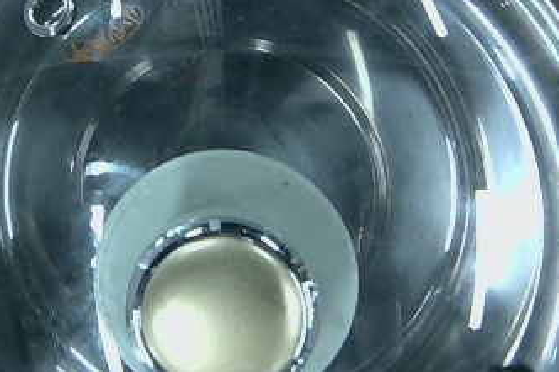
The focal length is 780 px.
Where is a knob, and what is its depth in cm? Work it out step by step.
Position in the image: (228, 320)
Edge pixels: (155, 363), (290, 268)
Size in pixels = √((290 − 155)² + (363 − 268)²) = 165 px
Real size ≈ 3.8 cm
Depth = focal length × real size / size in pixels = 780 × 3.8 / 165 = 18.0 cm
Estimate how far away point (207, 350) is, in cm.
17.9
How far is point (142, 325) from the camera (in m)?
0.182
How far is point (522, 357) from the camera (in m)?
0.250
